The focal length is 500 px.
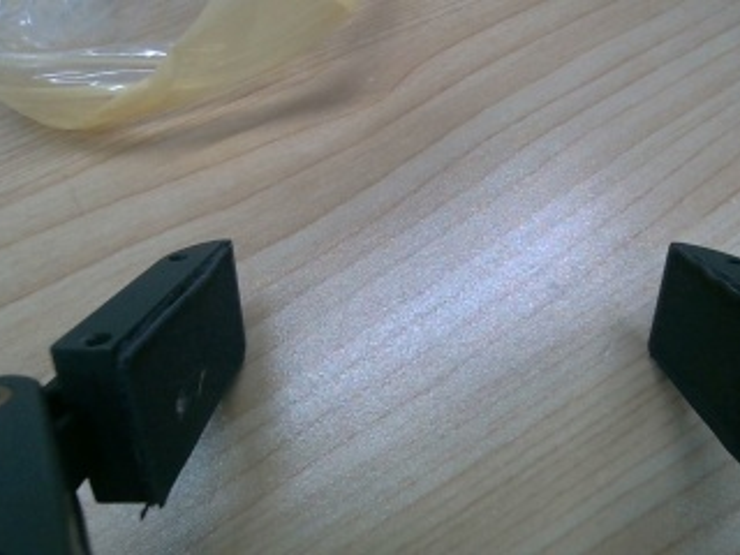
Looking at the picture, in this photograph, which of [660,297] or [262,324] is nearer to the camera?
[660,297]

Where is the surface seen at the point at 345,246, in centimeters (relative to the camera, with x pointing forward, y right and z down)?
(11.2, -0.5, -0.7)

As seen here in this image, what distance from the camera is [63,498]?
49 mm

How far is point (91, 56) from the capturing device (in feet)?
0.452

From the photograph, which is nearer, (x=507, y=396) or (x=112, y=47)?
(x=507, y=396)

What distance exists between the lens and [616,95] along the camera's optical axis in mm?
125

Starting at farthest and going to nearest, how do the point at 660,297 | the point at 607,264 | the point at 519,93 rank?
1. the point at 519,93
2. the point at 607,264
3. the point at 660,297

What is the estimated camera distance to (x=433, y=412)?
0.096 metres

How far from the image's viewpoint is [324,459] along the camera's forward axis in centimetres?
9.4

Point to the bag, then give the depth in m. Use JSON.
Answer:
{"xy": [100, 70], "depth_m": 0.136}

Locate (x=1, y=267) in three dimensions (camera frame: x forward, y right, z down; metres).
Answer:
(0.116, -0.080, -0.002)

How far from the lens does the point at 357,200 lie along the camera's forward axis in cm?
11.7

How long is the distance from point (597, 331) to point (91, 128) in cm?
12.9

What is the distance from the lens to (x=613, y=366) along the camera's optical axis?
97 millimetres

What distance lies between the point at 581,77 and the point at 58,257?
134 mm

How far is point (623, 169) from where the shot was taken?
4.54 inches

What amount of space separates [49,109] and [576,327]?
5.26 inches

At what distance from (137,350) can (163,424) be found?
0.012 m
